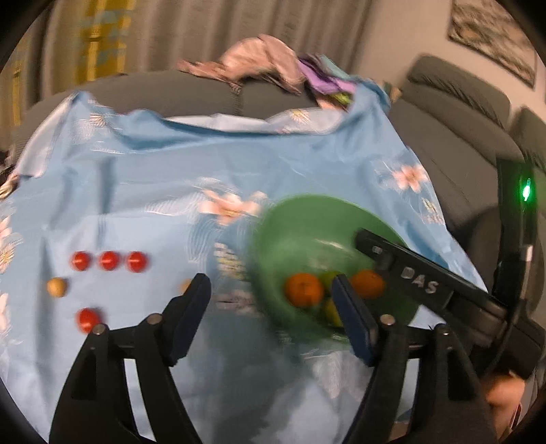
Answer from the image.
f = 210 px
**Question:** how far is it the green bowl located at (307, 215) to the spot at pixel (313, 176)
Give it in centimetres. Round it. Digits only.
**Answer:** 23

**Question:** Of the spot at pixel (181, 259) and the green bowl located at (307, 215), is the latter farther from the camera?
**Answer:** yep

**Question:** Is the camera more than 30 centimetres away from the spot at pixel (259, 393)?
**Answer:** nope

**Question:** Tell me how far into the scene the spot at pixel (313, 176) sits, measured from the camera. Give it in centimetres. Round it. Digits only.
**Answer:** 49

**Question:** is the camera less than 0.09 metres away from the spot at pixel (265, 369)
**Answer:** nope

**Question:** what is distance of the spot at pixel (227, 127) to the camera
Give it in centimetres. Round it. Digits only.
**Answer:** 51

